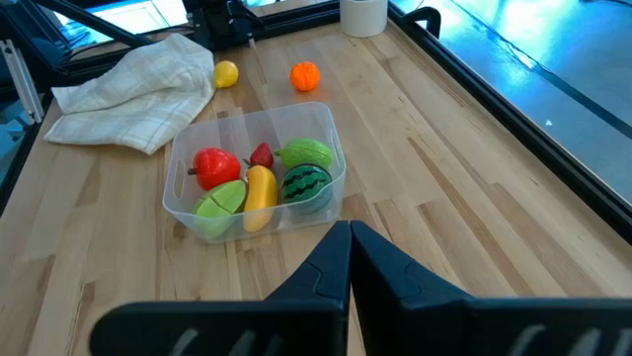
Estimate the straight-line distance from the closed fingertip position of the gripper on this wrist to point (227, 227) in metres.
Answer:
0.277

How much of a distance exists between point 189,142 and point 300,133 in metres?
0.148

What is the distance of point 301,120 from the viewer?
1.421 ft

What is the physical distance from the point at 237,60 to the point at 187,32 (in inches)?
7.71

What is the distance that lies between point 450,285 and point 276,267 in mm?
316

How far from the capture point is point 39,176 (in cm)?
48.8

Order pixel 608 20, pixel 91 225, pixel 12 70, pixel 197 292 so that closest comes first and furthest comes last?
pixel 197 292 → pixel 91 225 → pixel 12 70 → pixel 608 20

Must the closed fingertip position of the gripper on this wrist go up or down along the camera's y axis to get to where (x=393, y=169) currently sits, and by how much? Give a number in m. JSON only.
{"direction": "up", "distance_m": 0.033}

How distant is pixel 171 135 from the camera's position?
0.508 metres

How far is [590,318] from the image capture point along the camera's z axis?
35 mm

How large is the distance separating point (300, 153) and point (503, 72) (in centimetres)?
237.1

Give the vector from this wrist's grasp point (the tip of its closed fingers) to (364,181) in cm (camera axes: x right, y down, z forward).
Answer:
(4.9, -1.7, 31.8)

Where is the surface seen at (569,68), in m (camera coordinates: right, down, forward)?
(1.732, -0.776, 2.204)

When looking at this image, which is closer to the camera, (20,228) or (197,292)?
(197,292)

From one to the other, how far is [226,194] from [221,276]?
0.305 feet

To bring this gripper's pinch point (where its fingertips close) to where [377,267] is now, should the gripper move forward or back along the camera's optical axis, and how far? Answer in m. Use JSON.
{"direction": "back", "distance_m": 0.038}

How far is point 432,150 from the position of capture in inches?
17.74

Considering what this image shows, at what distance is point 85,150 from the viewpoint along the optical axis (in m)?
0.517

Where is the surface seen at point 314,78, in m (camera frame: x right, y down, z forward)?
(-0.009, -0.175, 0.552)

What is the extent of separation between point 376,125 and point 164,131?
331 millimetres

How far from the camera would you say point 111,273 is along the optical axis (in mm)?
372

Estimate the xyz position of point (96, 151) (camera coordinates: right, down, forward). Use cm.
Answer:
(-36.1, -4.6, 51.3)

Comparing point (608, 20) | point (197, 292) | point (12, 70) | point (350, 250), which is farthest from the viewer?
point (608, 20)

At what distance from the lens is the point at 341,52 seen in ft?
2.092

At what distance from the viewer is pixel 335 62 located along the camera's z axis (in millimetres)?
618

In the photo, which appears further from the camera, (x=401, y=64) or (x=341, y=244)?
(x=401, y=64)

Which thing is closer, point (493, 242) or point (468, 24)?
point (493, 242)
